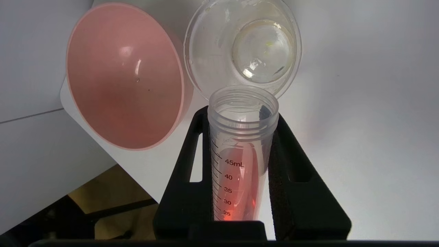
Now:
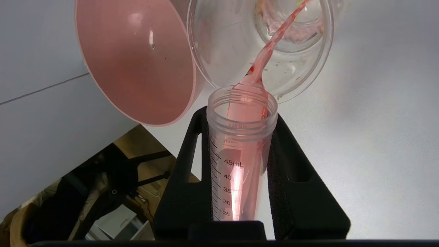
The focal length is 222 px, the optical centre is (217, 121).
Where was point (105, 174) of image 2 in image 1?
[54, 234]
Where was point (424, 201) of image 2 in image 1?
[388, 216]
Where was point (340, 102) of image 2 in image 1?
[307, 126]
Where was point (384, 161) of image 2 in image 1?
[350, 179]
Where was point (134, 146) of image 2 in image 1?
[93, 202]
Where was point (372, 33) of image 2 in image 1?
[325, 68]
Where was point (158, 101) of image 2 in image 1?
[139, 128]
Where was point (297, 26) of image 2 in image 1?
[267, 62]
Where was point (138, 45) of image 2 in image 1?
[124, 76]
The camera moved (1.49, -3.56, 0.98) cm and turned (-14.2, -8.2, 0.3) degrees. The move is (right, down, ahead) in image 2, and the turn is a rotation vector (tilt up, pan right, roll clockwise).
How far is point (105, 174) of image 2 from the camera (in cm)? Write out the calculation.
Match in image 1: (54, 234)
Lens distortion: small
With the camera's turn undone = (54, 234) rotated by (14.2, 8.2, -0.3) degrees = (110, 166)
Shift in y = 166 - 174 = -8 px, too small to triangulate
Depth by eye: about 104.5 cm
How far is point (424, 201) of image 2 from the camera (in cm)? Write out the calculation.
Match in image 1: (388, 216)
Lens distortion: small
With the camera's turn undone = (388, 216) rotated by (14.2, 8.2, -0.3) degrees = (429, 163)
Shift in y = 163 - 201 = -38 px
Pixels from centre = 163 - 121 = 42 px
Depth = (focal length * move down - pixels from centre * move ahead) / shift = (222 * (-3.56) - 42 * 0.98) / (-38) = (-790.32 - 41.16) / (-38) = -831.48 / (-38) = 21.9 cm
